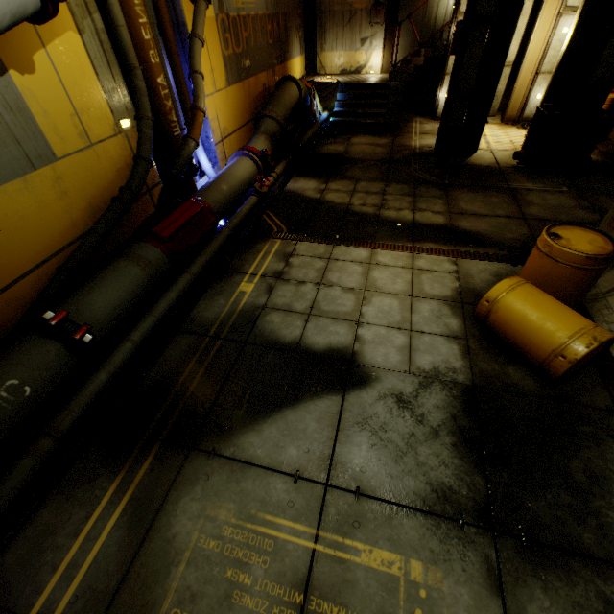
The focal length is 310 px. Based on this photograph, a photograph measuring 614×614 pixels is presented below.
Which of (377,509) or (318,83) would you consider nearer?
(377,509)

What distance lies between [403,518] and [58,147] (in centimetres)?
630

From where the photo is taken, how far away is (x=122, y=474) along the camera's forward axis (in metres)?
3.17

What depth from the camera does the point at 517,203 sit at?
7012 millimetres

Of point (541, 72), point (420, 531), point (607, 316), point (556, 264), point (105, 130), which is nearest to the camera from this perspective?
point (420, 531)

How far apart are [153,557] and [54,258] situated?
13.8 ft

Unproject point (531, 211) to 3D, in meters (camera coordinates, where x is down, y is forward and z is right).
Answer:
(-2.09, 6.72, 4.93)

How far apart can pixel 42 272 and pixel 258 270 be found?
3.16m

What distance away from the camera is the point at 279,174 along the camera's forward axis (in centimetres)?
830

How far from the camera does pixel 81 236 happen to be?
490 centimetres

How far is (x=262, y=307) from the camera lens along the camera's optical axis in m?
4.88

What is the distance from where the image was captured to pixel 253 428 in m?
3.46

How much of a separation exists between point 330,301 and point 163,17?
644 centimetres

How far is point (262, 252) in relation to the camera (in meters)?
6.00

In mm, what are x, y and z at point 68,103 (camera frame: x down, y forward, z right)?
(-2939, 4426, -3437)

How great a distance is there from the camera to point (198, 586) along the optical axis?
2.52 metres

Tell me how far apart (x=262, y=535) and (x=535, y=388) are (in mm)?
3447

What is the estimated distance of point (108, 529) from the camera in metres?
2.83

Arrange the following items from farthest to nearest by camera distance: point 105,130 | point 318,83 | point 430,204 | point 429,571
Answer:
point 318,83 > point 430,204 > point 105,130 > point 429,571

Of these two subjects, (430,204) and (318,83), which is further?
(318,83)

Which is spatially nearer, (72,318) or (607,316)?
(72,318)

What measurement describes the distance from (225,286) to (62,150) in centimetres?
299

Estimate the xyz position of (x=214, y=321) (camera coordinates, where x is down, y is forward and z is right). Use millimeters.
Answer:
(227, 4695, -1416)
